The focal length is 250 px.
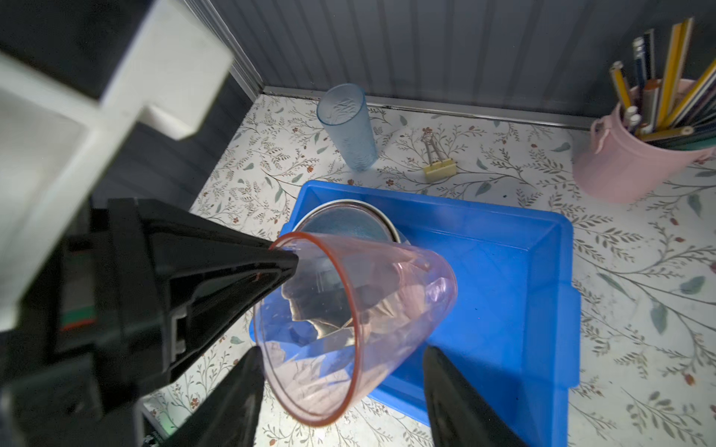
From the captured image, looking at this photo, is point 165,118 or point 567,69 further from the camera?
point 567,69

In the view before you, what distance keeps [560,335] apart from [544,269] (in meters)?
0.082

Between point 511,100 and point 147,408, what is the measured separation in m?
0.865

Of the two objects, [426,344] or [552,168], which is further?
[552,168]

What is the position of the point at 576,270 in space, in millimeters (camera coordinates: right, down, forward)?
(316, 67, 342)

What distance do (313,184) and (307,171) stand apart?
0.502ft

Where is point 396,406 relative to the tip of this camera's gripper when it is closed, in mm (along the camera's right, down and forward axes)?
(56, 138, 172)

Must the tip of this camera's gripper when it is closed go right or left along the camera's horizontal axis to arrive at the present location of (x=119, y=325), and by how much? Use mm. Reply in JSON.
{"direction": "left", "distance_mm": 58}

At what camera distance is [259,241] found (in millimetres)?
141

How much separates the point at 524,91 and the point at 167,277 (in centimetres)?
56.9

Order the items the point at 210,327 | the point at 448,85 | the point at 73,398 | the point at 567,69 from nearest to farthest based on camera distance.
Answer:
the point at 73,398 → the point at 210,327 → the point at 567,69 → the point at 448,85

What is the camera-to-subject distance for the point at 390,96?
589 millimetres

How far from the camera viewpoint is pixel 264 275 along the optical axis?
14.5 centimetres

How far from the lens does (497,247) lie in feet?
1.242

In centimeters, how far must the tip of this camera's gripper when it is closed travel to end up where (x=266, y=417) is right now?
40.9

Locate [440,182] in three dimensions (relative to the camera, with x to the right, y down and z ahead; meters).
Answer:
(0.172, -0.060, 0.451)

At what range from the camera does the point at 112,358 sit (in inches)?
2.56

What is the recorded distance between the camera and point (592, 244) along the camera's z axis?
1.138 feet

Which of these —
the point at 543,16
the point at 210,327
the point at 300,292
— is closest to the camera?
the point at 210,327

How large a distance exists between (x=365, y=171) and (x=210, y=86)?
0.455 meters

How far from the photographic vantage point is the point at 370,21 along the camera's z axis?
17.88 inches

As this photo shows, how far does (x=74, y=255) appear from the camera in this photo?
0.257 ft

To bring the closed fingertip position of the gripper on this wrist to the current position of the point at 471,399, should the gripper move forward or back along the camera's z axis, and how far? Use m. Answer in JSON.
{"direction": "back", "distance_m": 0.028}

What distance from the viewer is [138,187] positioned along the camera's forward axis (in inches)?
22.70

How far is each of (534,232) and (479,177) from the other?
14.1 centimetres

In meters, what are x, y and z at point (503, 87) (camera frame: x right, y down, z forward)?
(0.287, -0.220, 0.454)

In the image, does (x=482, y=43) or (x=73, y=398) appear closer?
(x=73, y=398)
